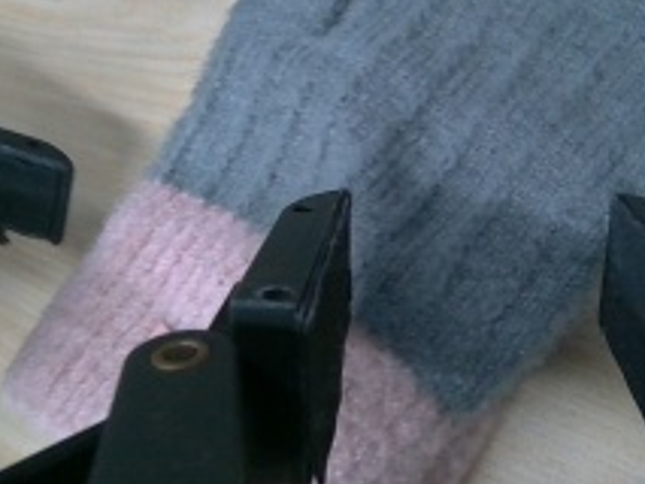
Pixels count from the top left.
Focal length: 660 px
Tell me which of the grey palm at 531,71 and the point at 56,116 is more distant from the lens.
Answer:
the point at 56,116
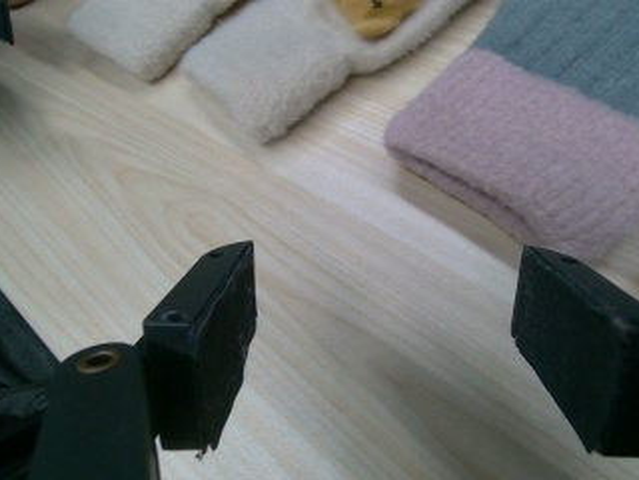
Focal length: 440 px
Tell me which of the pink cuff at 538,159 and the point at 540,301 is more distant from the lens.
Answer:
the pink cuff at 538,159
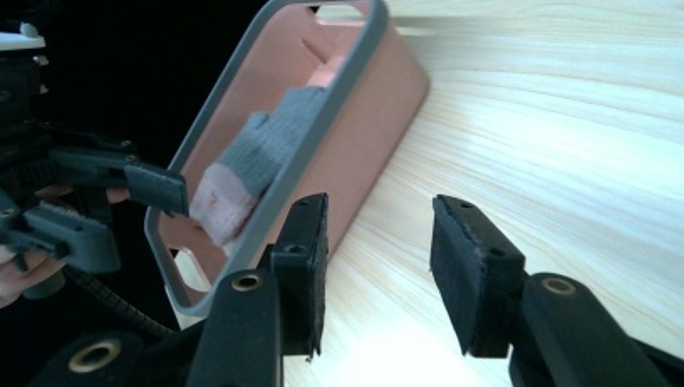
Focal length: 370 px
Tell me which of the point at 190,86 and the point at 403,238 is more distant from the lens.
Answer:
the point at 190,86
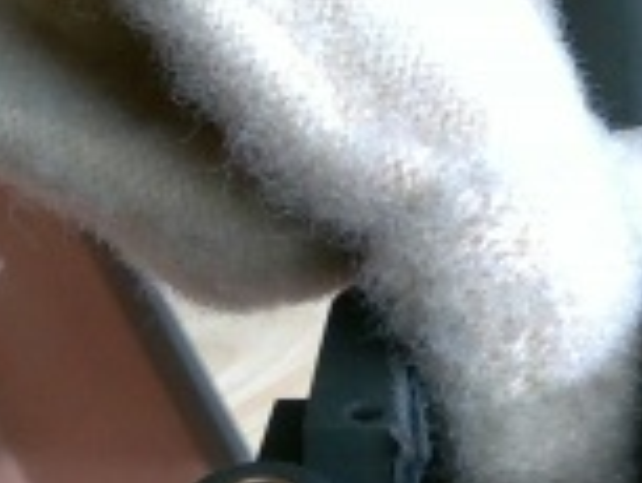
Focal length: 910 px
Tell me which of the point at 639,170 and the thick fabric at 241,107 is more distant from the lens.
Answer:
the point at 639,170
